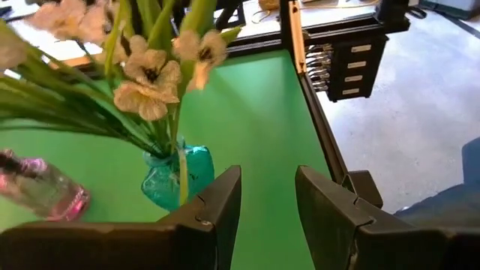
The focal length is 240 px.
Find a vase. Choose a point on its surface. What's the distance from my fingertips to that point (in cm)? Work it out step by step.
Where the fingertips would meet: at (264, 180), depth ≈ 11.0 cm
Vase: at (160, 184), depth ≈ 25.4 cm
Ahead = object depth - fingertip depth = 25.4 - 11.0 = 14.4 cm
Right of the fingertips ≈ -9.5 cm
Down from the fingertips ≈ 3.0 cm
Total distance = √(ahead² + right² + down²) = √(14.4² + (-9.5)² + 3.0²) = 17.5 cm
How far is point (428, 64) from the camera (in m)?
1.848
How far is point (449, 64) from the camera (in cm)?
181.5
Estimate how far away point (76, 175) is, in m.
0.414
